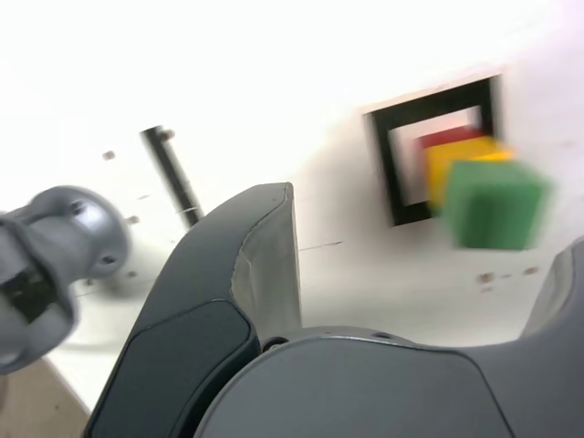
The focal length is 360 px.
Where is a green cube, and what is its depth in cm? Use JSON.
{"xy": [495, 198], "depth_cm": 18.3}
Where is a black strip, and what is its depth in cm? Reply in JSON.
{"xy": [179, 186], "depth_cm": 33.1}
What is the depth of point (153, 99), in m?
0.30
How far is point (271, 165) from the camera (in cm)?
31.2
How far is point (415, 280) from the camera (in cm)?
34.8
